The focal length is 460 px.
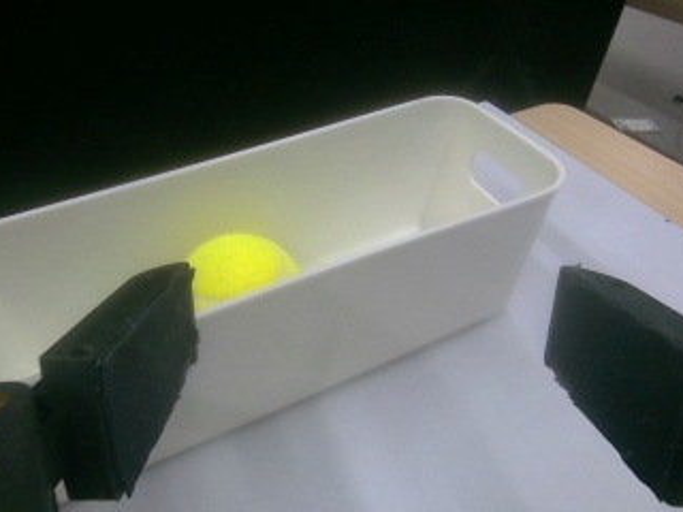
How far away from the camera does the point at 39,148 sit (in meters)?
0.94

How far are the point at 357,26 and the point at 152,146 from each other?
1.804 feet

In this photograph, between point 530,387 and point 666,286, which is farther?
point 666,286

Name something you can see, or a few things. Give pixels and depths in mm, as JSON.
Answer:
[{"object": "ball", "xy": [242, 263], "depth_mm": 219}]

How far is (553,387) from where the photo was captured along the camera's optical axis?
9.43 inches

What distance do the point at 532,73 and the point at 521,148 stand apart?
130.4 centimetres

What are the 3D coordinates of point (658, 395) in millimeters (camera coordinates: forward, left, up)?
(71, -48, -21)

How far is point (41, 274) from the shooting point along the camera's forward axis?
8.67 inches

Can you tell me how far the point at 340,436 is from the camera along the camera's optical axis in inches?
8.81

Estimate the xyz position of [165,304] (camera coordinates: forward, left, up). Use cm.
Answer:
(8.1, 3.1, -0.9)

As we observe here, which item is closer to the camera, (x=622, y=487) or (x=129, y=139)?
(x=622, y=487)

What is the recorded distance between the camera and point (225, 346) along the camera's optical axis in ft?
0.57

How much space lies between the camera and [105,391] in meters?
0.06

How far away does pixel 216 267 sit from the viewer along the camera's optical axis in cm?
21.7

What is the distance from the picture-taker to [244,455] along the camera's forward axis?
21.8cm

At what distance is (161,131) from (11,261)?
90.6 centimetres

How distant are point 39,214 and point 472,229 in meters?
0.19

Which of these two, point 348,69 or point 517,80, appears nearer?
point 348,69
